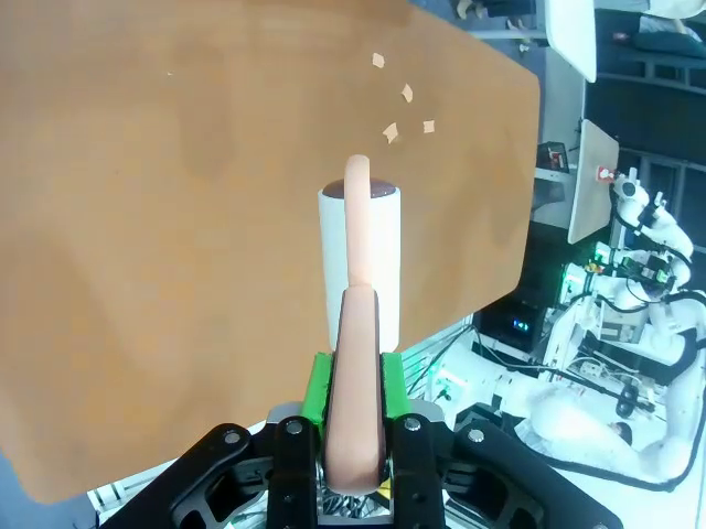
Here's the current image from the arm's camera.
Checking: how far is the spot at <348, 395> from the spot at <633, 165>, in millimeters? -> 4831 mm
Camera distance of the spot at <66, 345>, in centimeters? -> 31.2 cm
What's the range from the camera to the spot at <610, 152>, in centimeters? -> 201.8 cm
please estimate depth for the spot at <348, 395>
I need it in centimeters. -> 11.9 cm
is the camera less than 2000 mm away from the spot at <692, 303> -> yes
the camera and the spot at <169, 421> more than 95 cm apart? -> no
